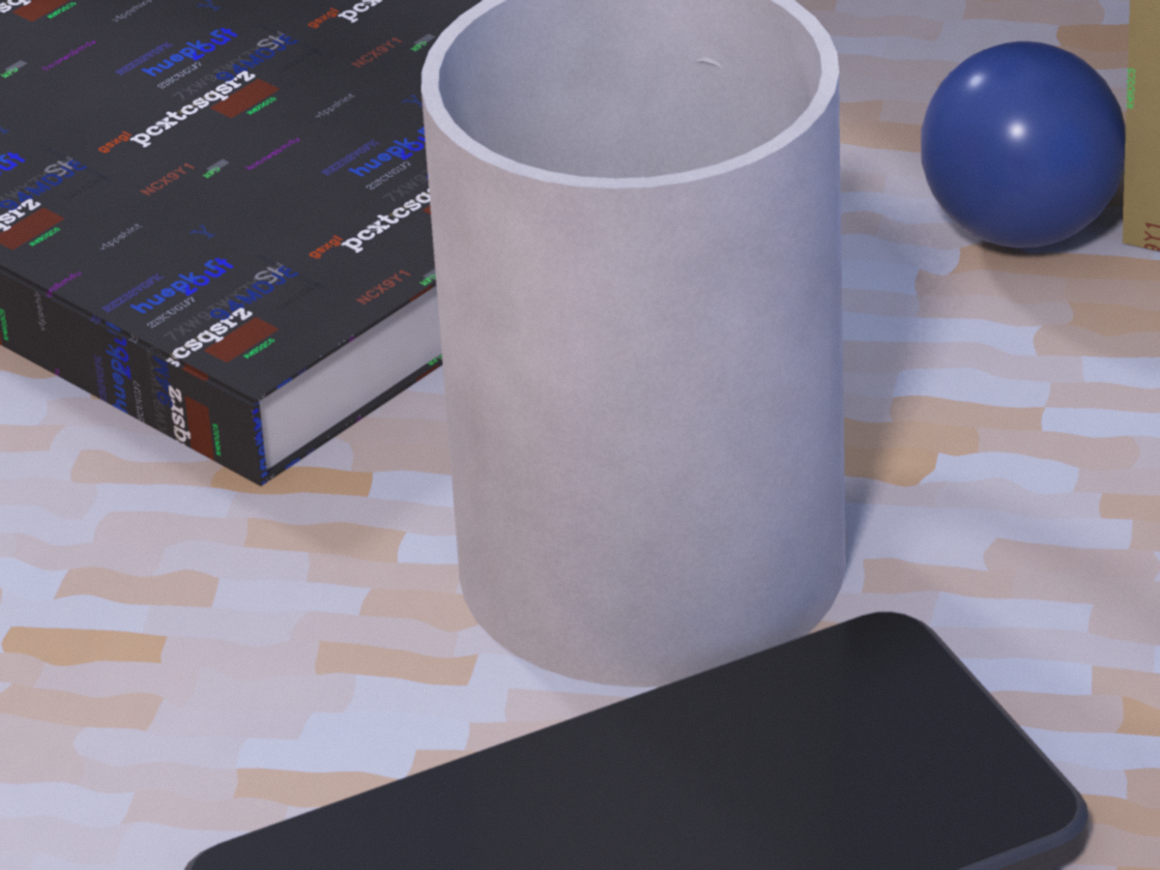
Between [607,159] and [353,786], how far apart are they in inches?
5.08

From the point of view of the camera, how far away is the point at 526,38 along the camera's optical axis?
854mm

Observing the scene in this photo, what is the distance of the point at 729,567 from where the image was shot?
33.42 inches

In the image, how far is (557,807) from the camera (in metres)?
0.82

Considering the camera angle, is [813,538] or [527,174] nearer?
[527,174]

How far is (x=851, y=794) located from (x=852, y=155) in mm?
218

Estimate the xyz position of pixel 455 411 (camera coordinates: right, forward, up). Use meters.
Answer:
(-0.023, 0.854, 0.004)

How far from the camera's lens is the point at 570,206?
2.623 feet

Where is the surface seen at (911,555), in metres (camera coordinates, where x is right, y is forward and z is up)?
(0.063, 0.890, -0.023)

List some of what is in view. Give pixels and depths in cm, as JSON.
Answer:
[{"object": "ball", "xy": [1023, 144], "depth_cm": 94.2}]

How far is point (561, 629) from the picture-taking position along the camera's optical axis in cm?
85.9

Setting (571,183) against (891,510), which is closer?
(571,183)

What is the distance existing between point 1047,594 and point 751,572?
0.06 m

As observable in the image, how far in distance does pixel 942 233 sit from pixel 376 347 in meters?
0.13

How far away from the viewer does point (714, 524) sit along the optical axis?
84.2 centimetres

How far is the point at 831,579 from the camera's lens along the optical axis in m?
0.88

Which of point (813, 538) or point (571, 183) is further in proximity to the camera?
point (813, 538)

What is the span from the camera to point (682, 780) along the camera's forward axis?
2.717 ft
